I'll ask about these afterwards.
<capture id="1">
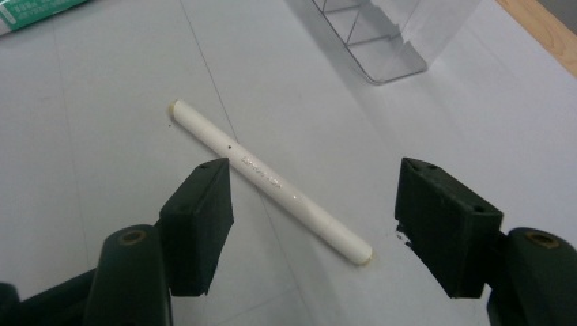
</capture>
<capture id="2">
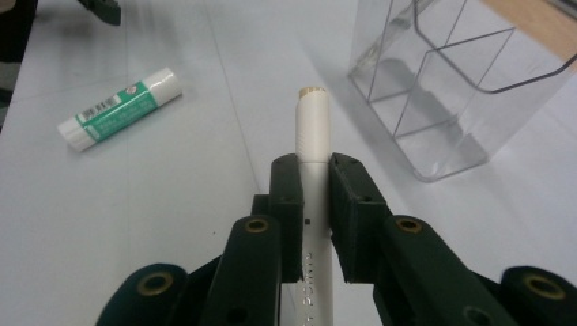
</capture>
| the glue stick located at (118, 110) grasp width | 1.0in |
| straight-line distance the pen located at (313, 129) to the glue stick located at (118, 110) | 7.9in |
